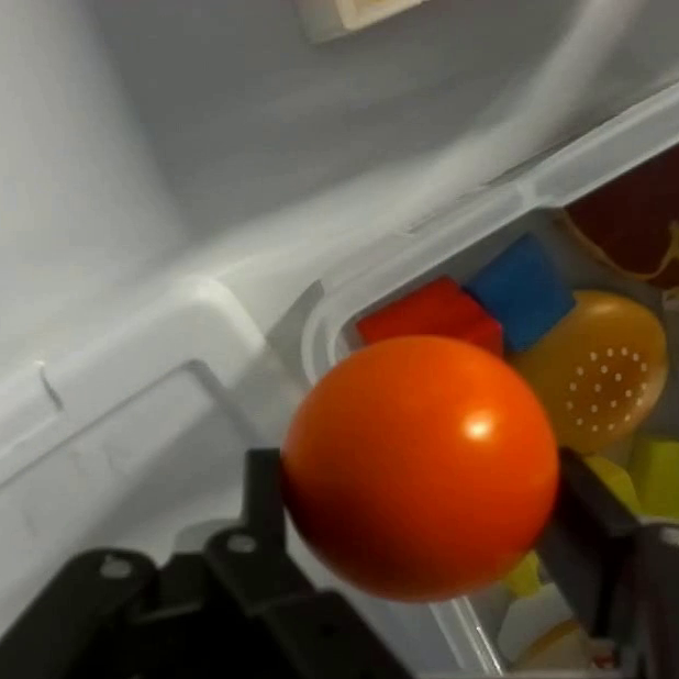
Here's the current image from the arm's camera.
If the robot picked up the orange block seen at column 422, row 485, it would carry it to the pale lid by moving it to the left in the frame.
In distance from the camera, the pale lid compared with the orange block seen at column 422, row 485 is farther.
